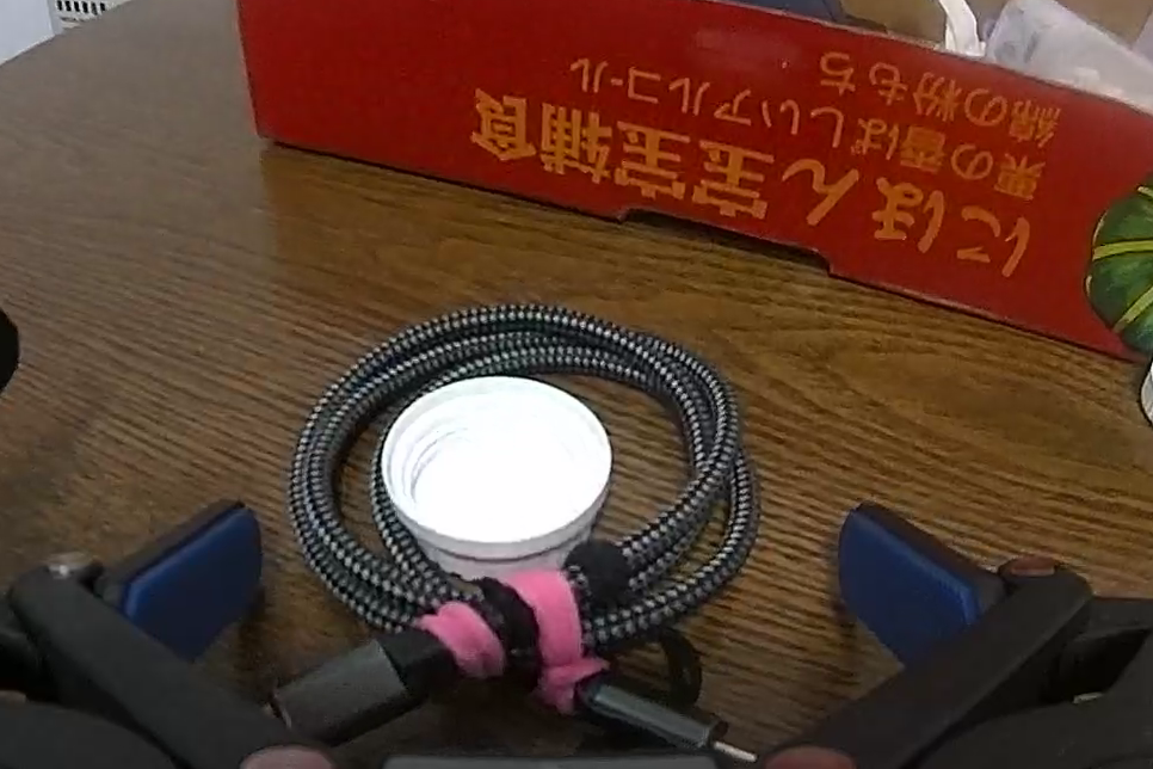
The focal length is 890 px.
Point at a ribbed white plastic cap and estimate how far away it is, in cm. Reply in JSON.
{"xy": [497, 484], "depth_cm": 15.8}
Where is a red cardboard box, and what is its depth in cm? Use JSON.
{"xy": [790, 167], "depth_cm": 21.8}
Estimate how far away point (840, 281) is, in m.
0.233
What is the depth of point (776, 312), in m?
0.223
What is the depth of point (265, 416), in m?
0.190
